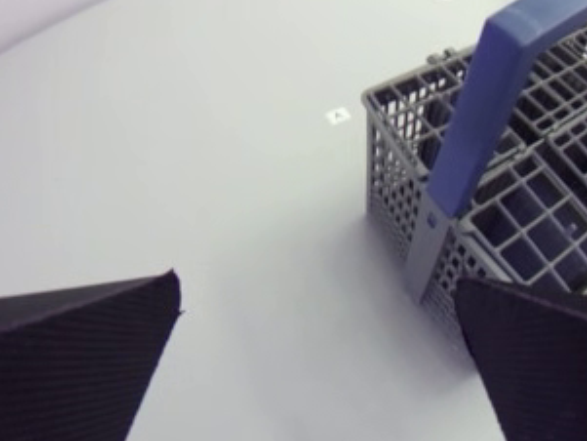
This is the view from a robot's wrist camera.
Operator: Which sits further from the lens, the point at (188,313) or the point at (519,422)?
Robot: The point at (188,313), by depth.
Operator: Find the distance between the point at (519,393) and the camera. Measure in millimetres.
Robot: I'd say 77 mm.
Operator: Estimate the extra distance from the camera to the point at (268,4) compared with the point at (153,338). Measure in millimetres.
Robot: Depth difference is 372 mm.
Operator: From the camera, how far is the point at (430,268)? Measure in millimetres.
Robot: The point at (430,268) sits about 225 mm away.
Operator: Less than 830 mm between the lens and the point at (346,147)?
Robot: yes
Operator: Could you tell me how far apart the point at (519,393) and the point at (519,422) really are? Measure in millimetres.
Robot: Looks like 7 mm.
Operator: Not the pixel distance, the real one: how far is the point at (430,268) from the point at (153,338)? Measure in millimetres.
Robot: About 167 mm, straight-line.
